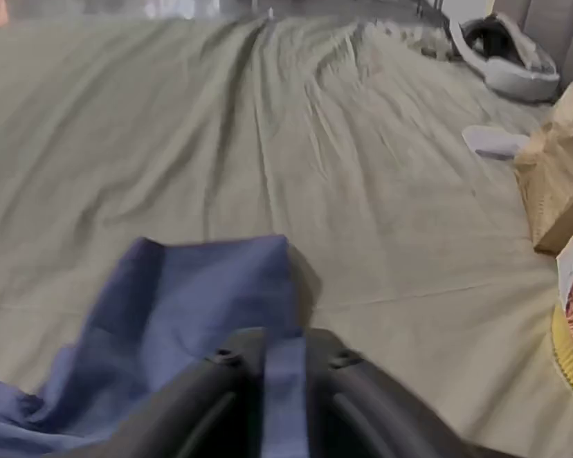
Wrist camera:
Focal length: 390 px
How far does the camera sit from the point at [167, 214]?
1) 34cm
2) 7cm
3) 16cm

1

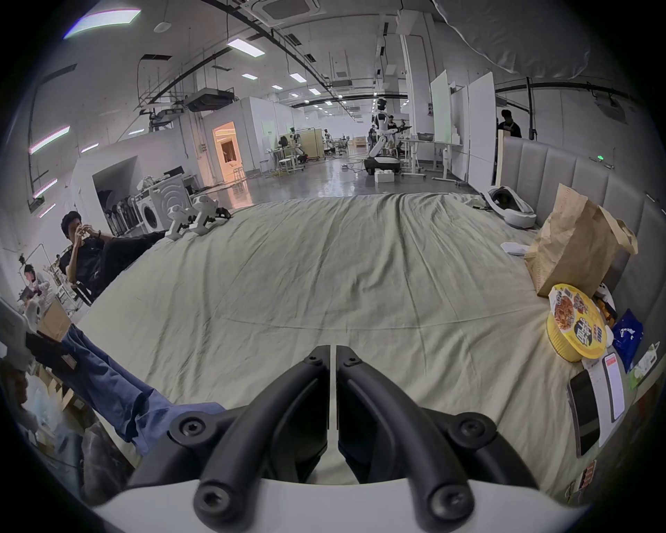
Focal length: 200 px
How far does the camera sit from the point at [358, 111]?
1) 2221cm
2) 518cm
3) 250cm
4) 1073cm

2

